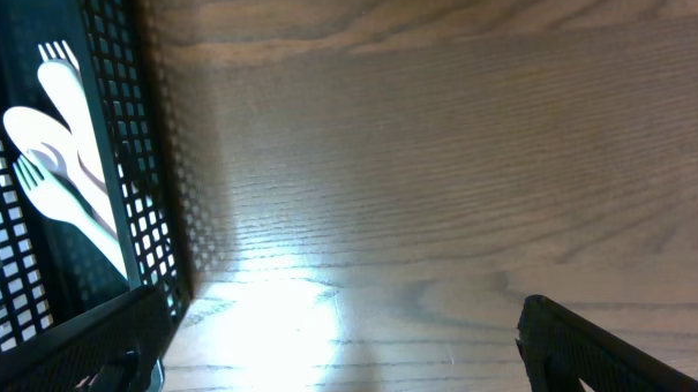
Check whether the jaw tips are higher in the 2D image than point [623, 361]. Yes.
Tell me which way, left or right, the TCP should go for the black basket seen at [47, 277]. Left, I think.
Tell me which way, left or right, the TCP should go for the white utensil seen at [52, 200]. Left, I think.
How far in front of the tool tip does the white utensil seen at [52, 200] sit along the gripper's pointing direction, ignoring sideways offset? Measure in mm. About 157 millimetres.
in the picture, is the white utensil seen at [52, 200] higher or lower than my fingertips In the picture, the white utensil seen at [52, 200] appears higher than the fingertips.
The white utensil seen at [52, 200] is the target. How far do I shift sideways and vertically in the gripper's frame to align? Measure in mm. It's 202 millimetres left and 47 millimetres down.
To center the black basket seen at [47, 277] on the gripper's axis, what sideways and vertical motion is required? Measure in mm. The gripper should go 226 millimetres left and 113 millimetres down.
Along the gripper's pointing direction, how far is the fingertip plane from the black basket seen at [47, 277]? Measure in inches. 6.1 inches along the approach axis.
